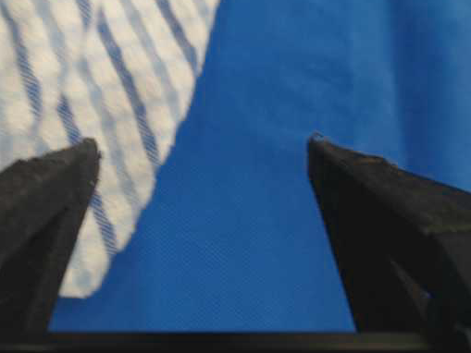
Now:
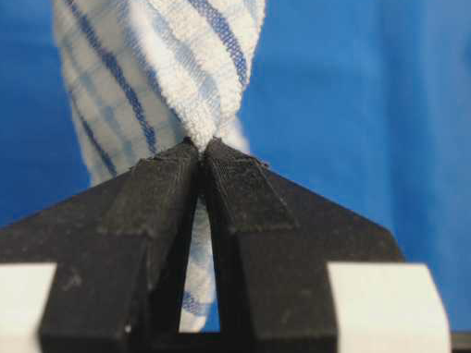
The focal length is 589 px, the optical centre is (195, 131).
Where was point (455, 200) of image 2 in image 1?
out of view
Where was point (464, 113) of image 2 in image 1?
out of view
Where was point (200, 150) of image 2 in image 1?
moved
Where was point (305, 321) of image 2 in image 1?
on the gripper
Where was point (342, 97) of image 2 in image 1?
out of view
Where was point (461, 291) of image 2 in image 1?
out of view
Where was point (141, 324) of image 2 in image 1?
on the gripper
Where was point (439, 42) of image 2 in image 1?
out of view
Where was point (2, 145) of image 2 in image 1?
out of view
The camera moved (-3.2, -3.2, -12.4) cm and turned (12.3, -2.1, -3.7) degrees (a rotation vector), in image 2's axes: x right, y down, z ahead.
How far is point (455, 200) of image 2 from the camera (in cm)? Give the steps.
Same point in image 1: out of view, so can't triangulate
Estimated depth: about 36.6 cm
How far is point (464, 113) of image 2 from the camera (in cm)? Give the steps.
Same point in image 1: out of view, so can't triangulate
Estimated depth: about 38.4 cm
